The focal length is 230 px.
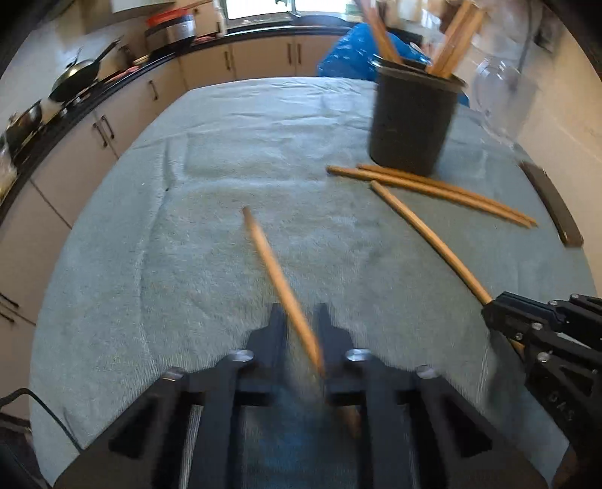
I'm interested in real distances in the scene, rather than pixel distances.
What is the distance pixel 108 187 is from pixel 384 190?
0.307 metres

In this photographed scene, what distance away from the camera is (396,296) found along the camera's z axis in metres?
0.133

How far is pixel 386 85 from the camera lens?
0.138 metres

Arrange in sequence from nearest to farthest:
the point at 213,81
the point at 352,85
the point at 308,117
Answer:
the point at 308,117, the point at 352,85, the point at 213,81

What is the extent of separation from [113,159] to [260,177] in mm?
997

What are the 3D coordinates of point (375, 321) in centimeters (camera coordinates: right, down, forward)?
(4.4, 4.1, 12.6)

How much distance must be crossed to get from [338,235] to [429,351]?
0.098 meters

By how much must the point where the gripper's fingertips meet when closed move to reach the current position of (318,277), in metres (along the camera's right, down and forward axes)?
(0.012, -0.018, 0.011)

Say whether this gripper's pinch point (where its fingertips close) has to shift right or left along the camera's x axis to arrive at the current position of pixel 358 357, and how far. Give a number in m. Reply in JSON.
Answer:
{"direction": "right", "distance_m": 0.022}

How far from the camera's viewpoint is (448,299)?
13.0 cm

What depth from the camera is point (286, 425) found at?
9.6cm

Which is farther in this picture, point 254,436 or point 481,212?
point 481,212

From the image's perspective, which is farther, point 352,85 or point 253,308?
point 352,85

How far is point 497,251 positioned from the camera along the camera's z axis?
147 mm

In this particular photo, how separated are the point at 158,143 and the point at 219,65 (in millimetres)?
1252

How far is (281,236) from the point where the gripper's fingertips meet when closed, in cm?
5.4

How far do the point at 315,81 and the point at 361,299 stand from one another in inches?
15.63

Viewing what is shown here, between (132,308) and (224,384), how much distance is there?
114mm

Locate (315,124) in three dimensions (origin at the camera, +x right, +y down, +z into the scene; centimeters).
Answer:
(1.9, -14.8, 24.2)

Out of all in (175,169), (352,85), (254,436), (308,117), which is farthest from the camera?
(352,85)

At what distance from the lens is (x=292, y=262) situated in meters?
0.148

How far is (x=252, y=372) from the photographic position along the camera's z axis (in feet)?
0.245

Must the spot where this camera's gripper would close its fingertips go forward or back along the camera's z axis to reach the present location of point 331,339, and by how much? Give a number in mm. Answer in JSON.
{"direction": "back", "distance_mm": 36}

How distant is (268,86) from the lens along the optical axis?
1.078 feet

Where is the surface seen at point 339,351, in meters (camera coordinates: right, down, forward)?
(0.016, 0.041, 0.087)

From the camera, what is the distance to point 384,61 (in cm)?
12.3

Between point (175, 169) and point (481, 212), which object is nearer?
point (481, 212)
